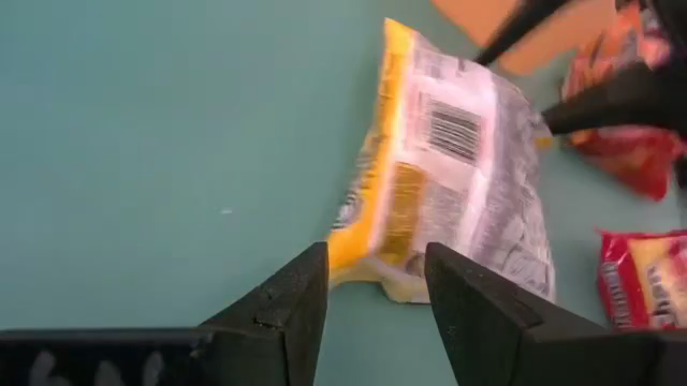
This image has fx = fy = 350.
Can you tell if the surface at (312, 212) is closer to the camera than the surface at (375, 28)? yes
distance the surface at (176, 55) and the surface at (312, 212)
I need it in m. A rough figure will do. Just the number. 0.08
What is the depth value of the surface at (521, 232) (m)? A rough figure will do. Just the number. 0.14
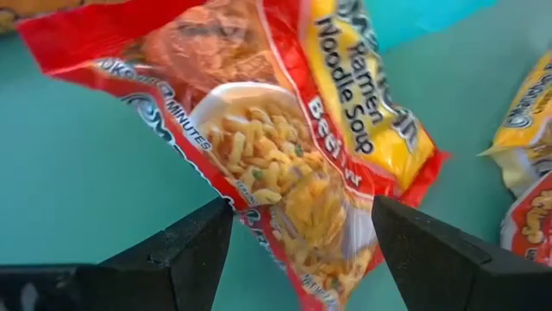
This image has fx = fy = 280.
Can you tell if the surface at (125, 227) is closer to the camera than the surface at (529, 66)? yes
distance the surface at (529, 66) and the surface at (448, 183)
I need it in m. A rough figure will do. Just the number. 0.15
What is the depth value of the surface at (442, 193) (m)? A rough figure will do. Just the number. 0.18
